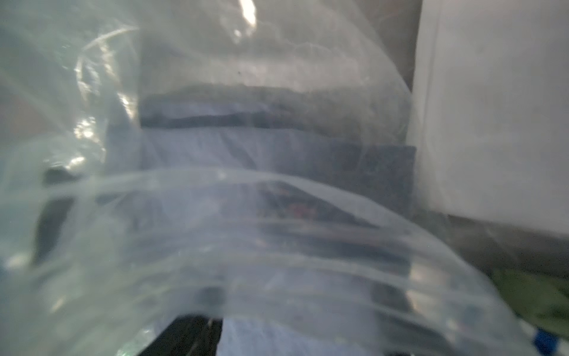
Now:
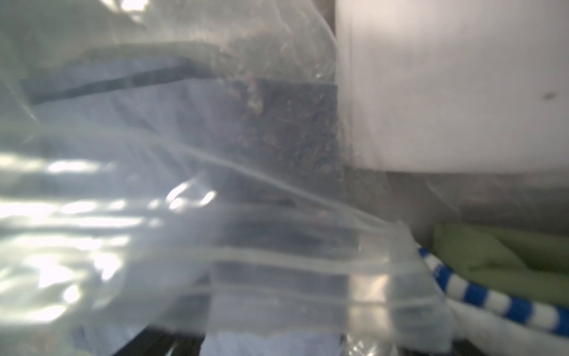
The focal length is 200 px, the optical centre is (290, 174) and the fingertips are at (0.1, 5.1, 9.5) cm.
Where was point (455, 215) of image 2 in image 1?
[514, 263]
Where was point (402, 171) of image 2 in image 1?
[464, 217]
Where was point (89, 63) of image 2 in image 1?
[195, 98]
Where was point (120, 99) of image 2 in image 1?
[227, 135]
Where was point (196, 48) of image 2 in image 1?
[283, 95]
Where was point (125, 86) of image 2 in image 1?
[233, 124]
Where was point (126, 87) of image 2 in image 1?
[233, 125]
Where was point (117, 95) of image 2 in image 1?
[225, 131]
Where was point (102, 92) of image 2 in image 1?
[213, 127]
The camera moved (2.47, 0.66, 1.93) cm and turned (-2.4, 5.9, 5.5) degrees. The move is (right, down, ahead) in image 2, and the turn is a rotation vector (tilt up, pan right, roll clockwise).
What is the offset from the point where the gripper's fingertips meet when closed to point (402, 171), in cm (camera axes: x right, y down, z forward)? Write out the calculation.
Match in image 1: (464, 217)
Lens distortion: small
With the camera's turn undone = (464, 217) rotated by (2.4, -5.9, -5.5) degrees = (432, 191)
Disparity in x = 432 - 402 = 30 px
Pixels from centre = 432 - 290 = 142 px
Depth = (focal length * move right - pixels from centre * move ahead) / disparity = (200 * 2.47 - 142 * 1.93) / 30 = (494 - 274.06) / 30 = 219.94 / 30 = 7.3 cm
Right of the camera = (x - centre x) * depth / focal length = (402 - 290) * 7.3 / 200 = 4.1 cm
Down from the camera = (y - centre y) * depth / focal length = (171 - 174) * 7.3 / 200 = -0.1 cm
Offset = (right, down, depth) - fingertips = (4.1, -0.1, 7.3) - (0.1, 5.1, 9.5) = (4.0, -5.2, -2.2) cm
Would closing now pinch that exact spot? no
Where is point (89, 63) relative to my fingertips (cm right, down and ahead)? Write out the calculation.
Match in image 1: (195, 98)
Lens distortion: small
With the camera's turn undone = (195, 98) rotated by (2.4, -5.9, -5.5) degrees = (158, 95)
Disparity in x = 158 - 89 = 69 px
Pixels from centre = 158 - 290 = -132 px
Depth = (focal length * move right - pixels from centre * move ahead) / disparity = (200 * 2.47 - (-132) * 1.93) / 69 = (494 - (-254.76)) / 69 = 748.76 / 69 = 10.9 cm
Right of the camera ~ -11.0 cm
Down from the camera ~ -5.7 cm
Offset = (right, down, depth) - fingertips = (-11.0, -5.7, 10.9) - (0.1, 5.1, 9.5) = (-11.1, -10.8, 1.4) cm
Would closing now pinch that exact spot? no
